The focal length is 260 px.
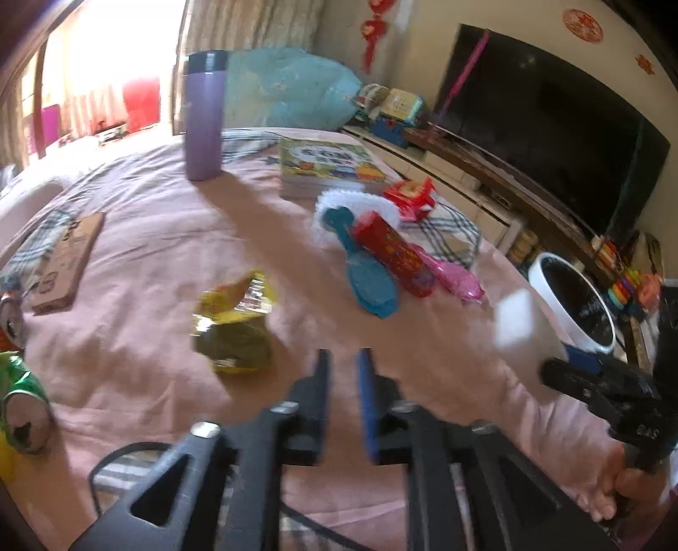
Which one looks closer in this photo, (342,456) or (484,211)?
(342,456)

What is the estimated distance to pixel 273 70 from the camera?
3.829 feet

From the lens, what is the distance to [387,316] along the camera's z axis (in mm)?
228

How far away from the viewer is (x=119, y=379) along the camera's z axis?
0.135 metres

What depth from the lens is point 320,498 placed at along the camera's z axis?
4.66 inches

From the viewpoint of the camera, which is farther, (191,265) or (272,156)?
(272,156)

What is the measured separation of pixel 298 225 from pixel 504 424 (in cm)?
28.7

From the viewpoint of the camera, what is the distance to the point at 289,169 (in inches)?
13.33

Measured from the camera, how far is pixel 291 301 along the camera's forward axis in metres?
0.221

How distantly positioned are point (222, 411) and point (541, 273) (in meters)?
0.419

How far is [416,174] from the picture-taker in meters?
1.143

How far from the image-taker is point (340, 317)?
21.9 centimetres

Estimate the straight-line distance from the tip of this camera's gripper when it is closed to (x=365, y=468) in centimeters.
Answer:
7.7

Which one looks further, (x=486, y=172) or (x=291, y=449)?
(x=486, y=172)

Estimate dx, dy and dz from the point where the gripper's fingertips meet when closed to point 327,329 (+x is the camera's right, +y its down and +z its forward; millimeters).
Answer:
(-10, -3, 77)

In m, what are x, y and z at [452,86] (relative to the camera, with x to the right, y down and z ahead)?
(0.557, -1.003, 0.959)

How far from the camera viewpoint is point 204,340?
0.139 meters

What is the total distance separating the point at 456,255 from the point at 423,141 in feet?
3.456

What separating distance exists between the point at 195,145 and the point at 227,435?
388 millimetres

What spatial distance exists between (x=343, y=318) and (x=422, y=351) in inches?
2.78

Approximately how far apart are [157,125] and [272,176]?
2492mm

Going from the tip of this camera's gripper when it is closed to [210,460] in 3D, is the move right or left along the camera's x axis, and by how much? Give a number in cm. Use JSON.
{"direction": "left", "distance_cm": 3.4}

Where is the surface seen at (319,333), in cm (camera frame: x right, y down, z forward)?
(-1.6, 3.5, 20.4)

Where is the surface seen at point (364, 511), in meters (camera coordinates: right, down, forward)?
(0.014, 0.130, 0.115)

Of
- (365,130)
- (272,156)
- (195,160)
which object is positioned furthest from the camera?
(365,130)

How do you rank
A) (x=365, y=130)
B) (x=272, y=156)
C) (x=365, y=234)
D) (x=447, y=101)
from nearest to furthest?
(x=365, y=234)
(x=272, y=156)
(x=447, y=101)
(x=365, y=130)

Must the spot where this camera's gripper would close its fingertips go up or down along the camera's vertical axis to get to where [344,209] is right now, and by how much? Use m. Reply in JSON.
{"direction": "up", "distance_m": 0.110}
